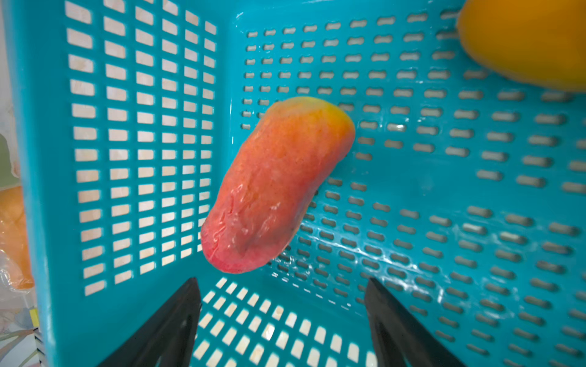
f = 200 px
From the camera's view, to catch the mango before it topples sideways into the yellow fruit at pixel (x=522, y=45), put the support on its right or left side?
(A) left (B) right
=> B
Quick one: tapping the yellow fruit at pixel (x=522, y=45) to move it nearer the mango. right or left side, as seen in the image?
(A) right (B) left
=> A
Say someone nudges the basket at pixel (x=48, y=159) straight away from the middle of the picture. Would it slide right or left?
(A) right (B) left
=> B
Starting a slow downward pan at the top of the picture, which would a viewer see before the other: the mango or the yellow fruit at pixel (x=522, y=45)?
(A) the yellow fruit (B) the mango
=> A
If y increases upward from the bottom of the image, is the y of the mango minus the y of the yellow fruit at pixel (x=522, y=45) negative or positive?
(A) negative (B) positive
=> A
